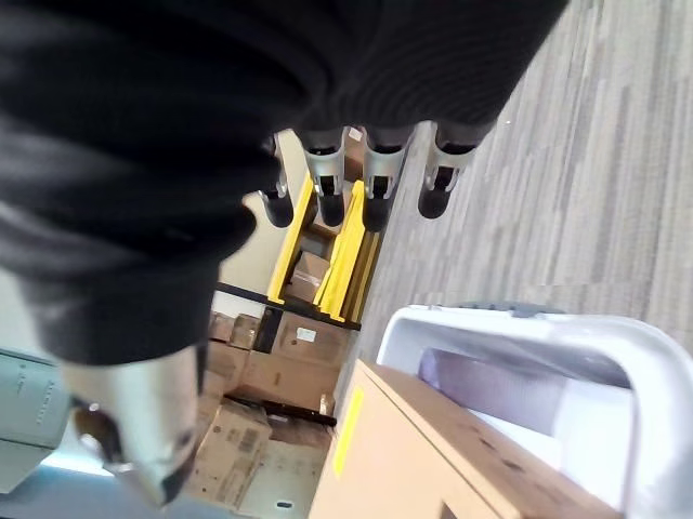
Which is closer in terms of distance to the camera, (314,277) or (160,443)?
(160,443)

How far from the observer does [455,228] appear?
1433mm

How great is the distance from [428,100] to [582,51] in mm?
1445

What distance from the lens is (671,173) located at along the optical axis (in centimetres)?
71.3

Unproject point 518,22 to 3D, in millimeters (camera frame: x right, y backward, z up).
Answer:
(35, -63, 48)

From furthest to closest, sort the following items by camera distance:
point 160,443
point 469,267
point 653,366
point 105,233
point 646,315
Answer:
1. point 469,267
2. point 646,315
3. point 653,366
4. point 160,443
5. point 105,233

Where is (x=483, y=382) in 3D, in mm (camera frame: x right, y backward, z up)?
(179, -399, -124)

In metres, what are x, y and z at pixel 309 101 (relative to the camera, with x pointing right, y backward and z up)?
(-0.004, -0.065, 0.033)

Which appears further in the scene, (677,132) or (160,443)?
(677,132)

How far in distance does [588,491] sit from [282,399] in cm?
182.8

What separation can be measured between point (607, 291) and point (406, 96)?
0.920m

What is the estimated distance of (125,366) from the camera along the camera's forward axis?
0.228ft

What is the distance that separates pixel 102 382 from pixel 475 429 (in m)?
0.323

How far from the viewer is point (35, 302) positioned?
6.0 cm

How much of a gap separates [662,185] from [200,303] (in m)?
1.010

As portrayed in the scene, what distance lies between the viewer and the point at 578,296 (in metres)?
0.824

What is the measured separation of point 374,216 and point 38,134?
0.151 meters

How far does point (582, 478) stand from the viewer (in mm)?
254

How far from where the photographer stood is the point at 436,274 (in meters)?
1.445

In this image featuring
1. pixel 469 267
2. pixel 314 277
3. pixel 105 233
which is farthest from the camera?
pixel 314 277

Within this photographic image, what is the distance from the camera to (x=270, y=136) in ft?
0.217

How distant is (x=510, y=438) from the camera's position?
32.1cm
